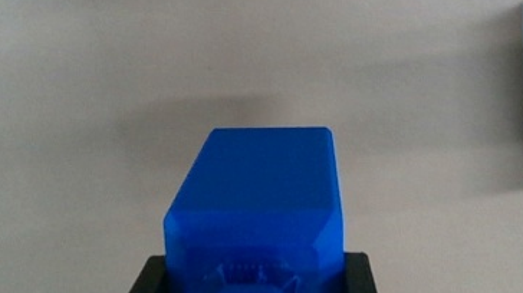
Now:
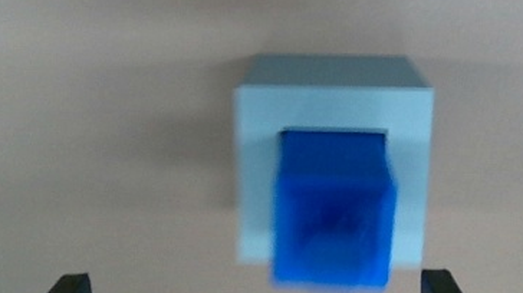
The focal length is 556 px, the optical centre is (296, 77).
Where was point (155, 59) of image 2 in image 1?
[397, 28]
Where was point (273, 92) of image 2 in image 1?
out of view
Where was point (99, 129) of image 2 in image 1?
[332, 125]
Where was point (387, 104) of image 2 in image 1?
out of view
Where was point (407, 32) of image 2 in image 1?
out of view
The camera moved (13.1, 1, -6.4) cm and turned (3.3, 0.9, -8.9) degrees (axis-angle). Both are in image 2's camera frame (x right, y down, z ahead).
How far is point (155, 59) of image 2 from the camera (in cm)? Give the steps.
Match in image 1: (397, 28)
Lens distortion: small
Without the rotation = (397, 28) rotated by (-3.3, -0.9, 8.9) degrees = (392, 76)
Shift in x = 392 - 155 = 237 px
Pixels from centre = 392 - 296 = 96 px
Depth = (focal length * move right - pixels from centre * move ahead) / shift = (556 * 13.1 - 96 * (-6.4)) / 237 = (7283.6 - (-614.4)) / 237 = 7898 / 237 = 33.3 cm
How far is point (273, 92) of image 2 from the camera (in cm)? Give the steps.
Match in image 1: out of view, so can't triangulate
Depth by eye ≈ 25.7 cm
